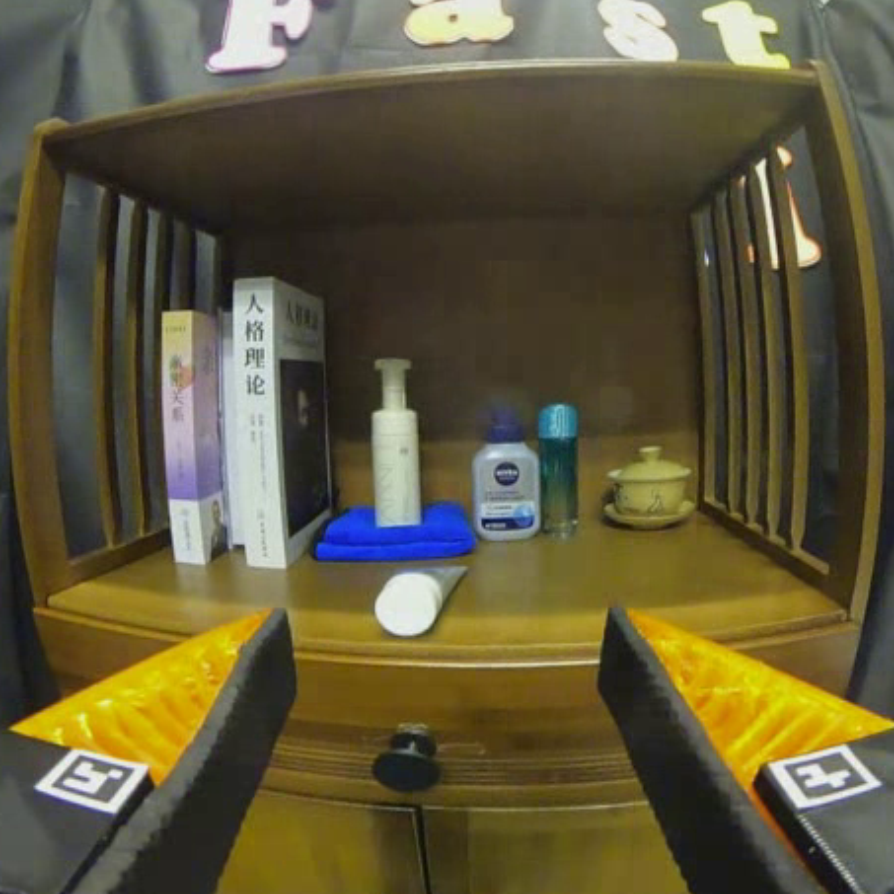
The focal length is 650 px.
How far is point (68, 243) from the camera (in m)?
0.94
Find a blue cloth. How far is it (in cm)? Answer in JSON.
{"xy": [352, 539], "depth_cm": 52.7}
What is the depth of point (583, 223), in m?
0.70
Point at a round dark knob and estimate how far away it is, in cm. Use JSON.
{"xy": [405, 766], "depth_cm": 31.3}
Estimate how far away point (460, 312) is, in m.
0.70
